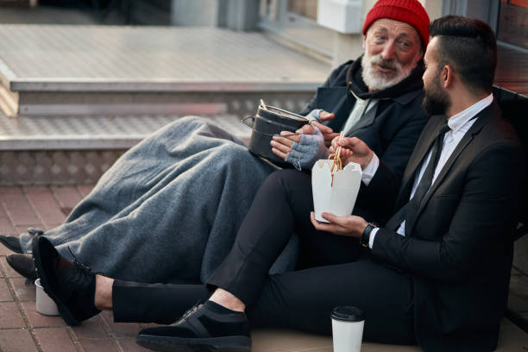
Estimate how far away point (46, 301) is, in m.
3.32
